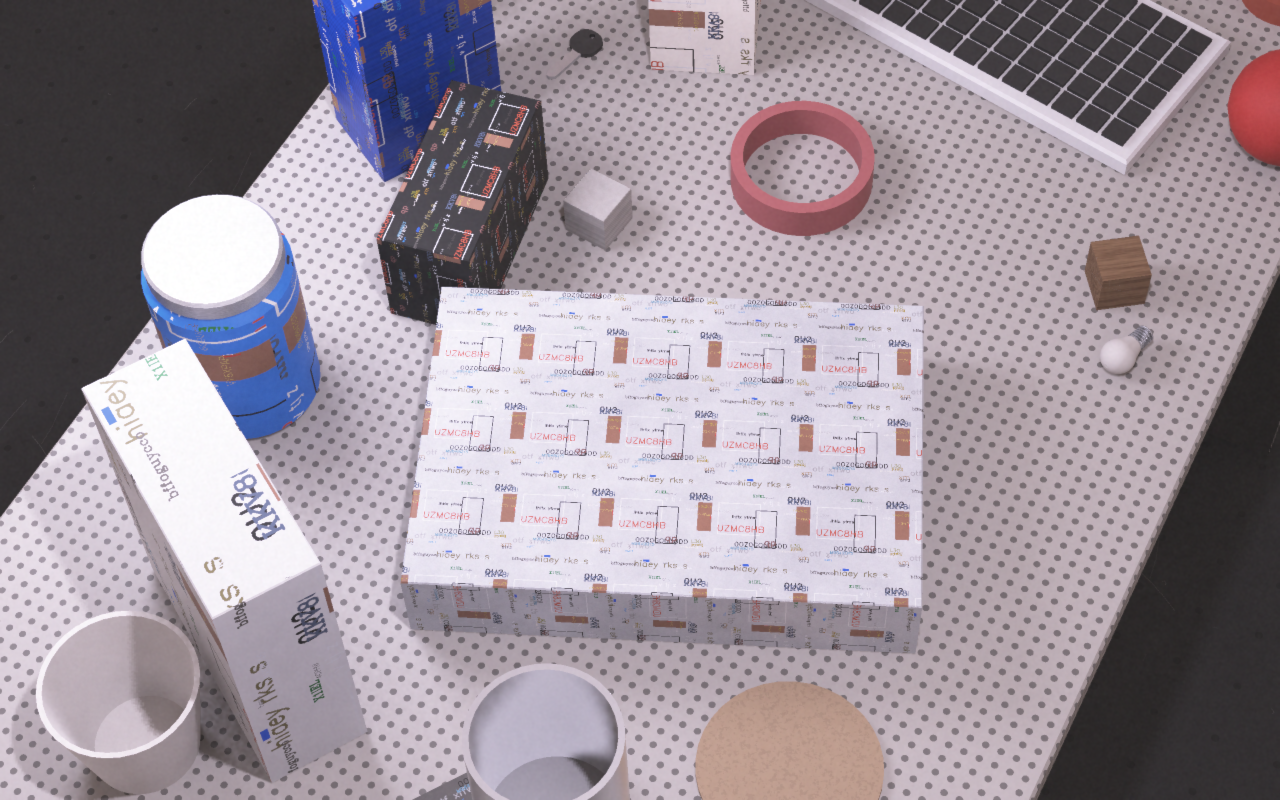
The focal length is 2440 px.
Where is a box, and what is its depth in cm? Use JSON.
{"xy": [464, 199], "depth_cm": 147.2}
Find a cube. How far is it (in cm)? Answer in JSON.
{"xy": [1117, 272], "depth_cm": 148.8}
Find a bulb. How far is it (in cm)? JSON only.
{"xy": [1124, 350], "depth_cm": 146.8}
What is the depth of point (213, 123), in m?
2.553
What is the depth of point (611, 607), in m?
1.362
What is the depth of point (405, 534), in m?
1.436
